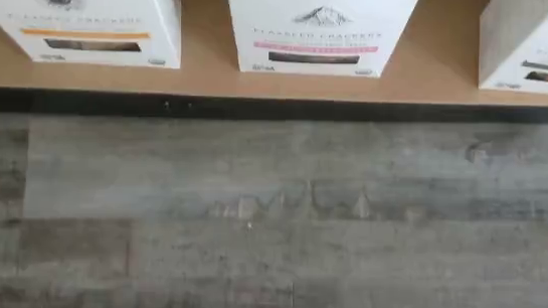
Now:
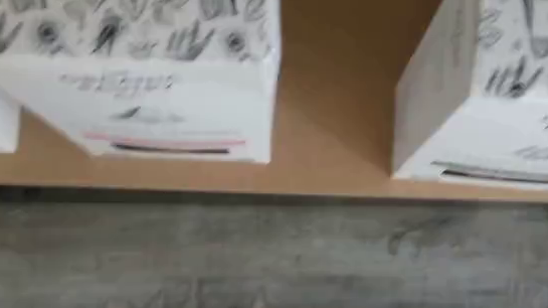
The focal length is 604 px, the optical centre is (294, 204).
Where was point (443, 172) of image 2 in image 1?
[528, 75]
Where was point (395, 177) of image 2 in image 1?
[482, 87]
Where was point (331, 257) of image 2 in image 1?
[419, 163]
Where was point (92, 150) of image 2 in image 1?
[242, 66]
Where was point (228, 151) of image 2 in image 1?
[357, 61]
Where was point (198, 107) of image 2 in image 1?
[365, 7]
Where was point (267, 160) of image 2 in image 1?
[379, 75]
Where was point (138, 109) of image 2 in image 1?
[319, 10]
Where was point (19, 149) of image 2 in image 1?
[182, 67]
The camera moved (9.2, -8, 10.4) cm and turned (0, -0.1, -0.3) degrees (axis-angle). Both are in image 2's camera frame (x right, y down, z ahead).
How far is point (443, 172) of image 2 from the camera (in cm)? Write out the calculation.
Match in image 1: (528, 75)
Lens distortion: small
Without the rotation = (528, 75) rotated by (0, 0.1, 0.3) degrees = (530, 76)
Disparity in y = 76 − 172 = -96 px
Pixels from centre = 76 − 204 = -128 px
Depth = (focal length × move down − pixels from centre × move ahead) / disparity = (604 × (-8) − (-128) × 10.4) / (-96) = (-4832 − (-1331.2)) / (-96) = -3500.8 / (-96) = 36.5 cm
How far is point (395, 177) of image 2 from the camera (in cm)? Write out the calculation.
Match in image 1: (482, 87)
Lens distortion: small
Without the rotation = (482, 87) rotated by (0, 0.1, 0.3) degrees = (484, 88)
Disparity in x = 484 − 395 = 89 px
Pixels from centre = 484 − 294 = 190 px
Depth = (focal length × move right − pixels from centre × move ahead) / disparity = (604 × 9.2 − 190 × 10.4) / 89 = (5556.8 − 1976) / 89 = 3580.8 / 89 = 40.2 cm
